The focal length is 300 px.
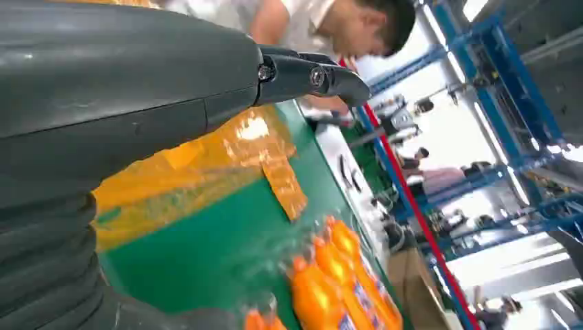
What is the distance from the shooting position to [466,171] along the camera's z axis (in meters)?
2.585

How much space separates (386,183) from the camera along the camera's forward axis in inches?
96.43

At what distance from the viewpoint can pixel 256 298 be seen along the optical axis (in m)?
0.378

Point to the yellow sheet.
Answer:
(206, 165)
